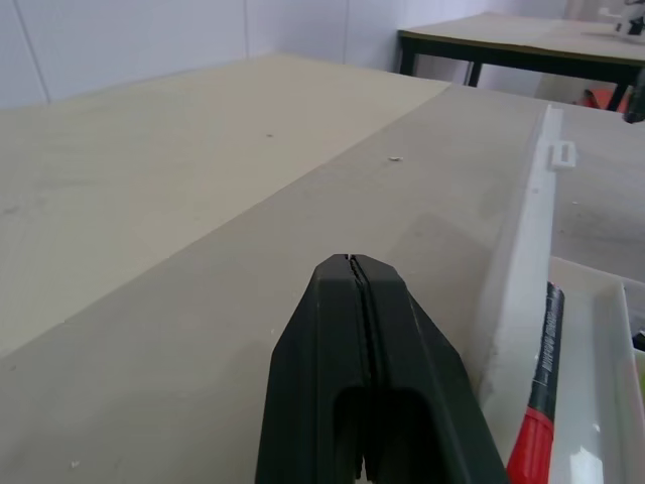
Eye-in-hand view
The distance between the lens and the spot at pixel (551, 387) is 15.8 centimetres.
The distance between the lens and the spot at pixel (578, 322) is 21.3 centimetres.
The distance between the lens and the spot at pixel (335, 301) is 6.9 centimetres.
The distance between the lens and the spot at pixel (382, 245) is 26.8 centimetres.
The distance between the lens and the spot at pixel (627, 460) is 15.3 centimetres.
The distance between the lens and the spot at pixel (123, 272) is 23.2 centimetres.
